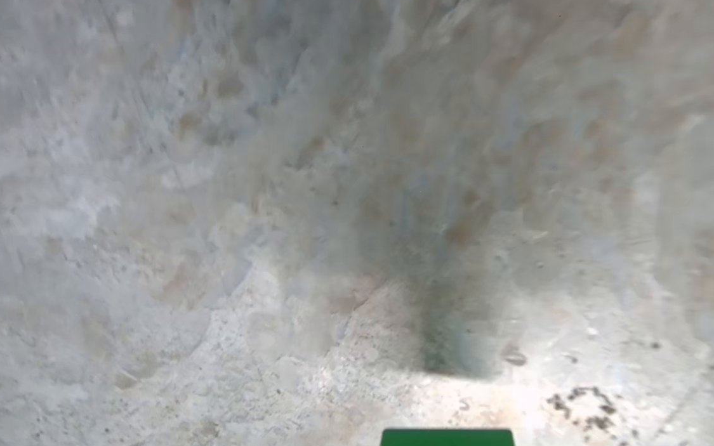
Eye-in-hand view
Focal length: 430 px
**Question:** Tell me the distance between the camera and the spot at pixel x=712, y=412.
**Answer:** Approximately 11.4 cm.

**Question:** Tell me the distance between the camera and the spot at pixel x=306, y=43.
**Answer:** Approximately 13.0 cm.

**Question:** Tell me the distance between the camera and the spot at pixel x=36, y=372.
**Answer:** Approximately 18.7 cm.

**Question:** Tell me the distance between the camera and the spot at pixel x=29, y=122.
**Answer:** Approximately 16.3 cm.

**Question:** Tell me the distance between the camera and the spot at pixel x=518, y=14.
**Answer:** Approximately 11.1 cm.

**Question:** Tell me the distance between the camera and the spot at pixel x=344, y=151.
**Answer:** Approximately 13.4 cm.

